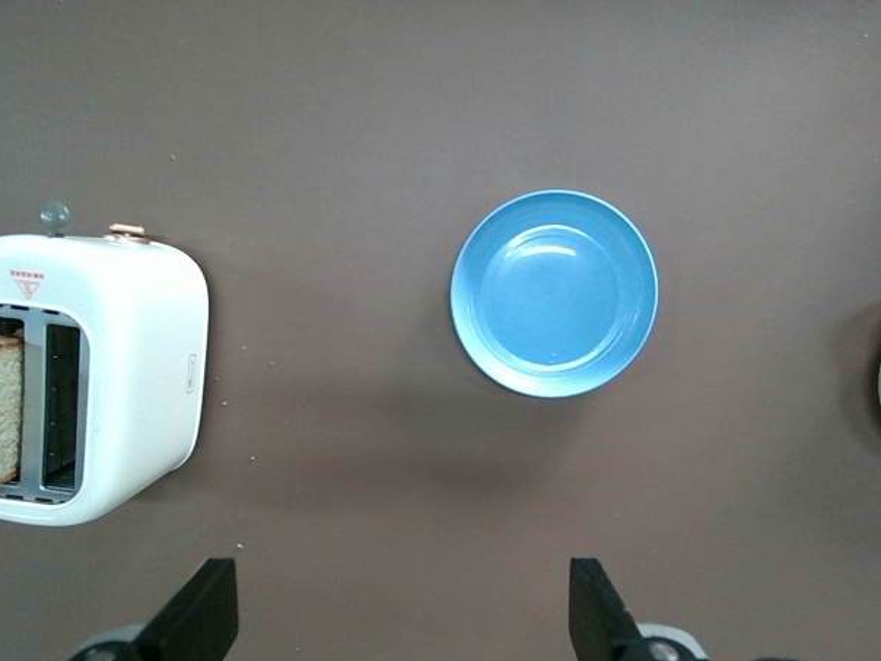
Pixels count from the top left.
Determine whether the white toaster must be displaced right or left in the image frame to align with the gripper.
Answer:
right
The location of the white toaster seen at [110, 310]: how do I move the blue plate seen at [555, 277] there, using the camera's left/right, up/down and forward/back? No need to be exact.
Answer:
left by 35 cm, then down by 4 cm, then back by 14 cm
